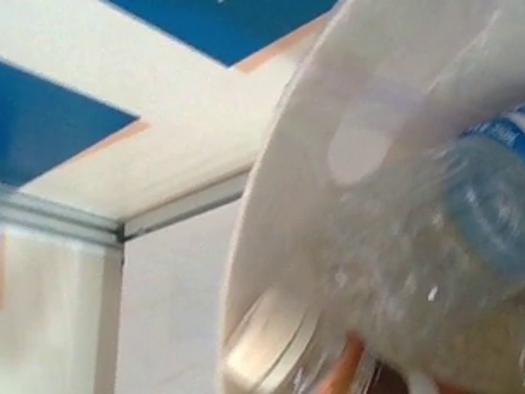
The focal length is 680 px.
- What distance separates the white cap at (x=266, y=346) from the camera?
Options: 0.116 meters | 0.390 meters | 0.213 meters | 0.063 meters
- 0.213 meters
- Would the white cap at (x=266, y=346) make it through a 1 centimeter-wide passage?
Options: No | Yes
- No
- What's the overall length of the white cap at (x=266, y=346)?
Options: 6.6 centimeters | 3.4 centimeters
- 3.4 centimeters
